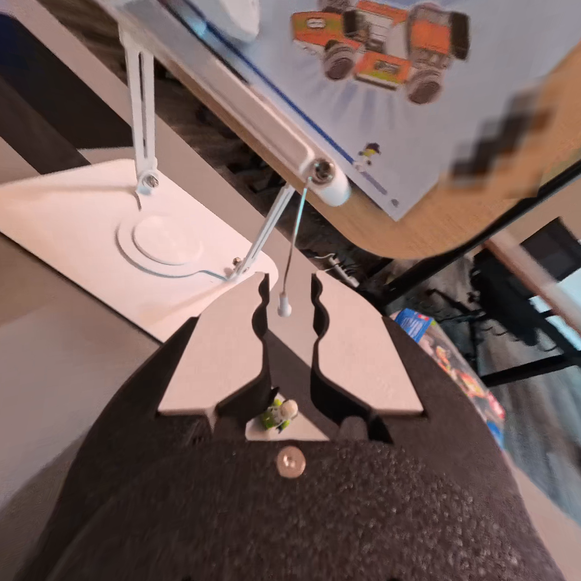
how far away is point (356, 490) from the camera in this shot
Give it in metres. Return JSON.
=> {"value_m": 0.045}
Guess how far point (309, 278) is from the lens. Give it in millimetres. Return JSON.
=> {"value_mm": 347}
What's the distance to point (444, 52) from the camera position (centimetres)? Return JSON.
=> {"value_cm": 10.4}
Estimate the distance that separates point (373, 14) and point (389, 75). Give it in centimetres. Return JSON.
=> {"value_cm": 2.5}
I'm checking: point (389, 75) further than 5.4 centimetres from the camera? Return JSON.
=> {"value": true}
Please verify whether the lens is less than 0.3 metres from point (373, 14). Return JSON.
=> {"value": true}
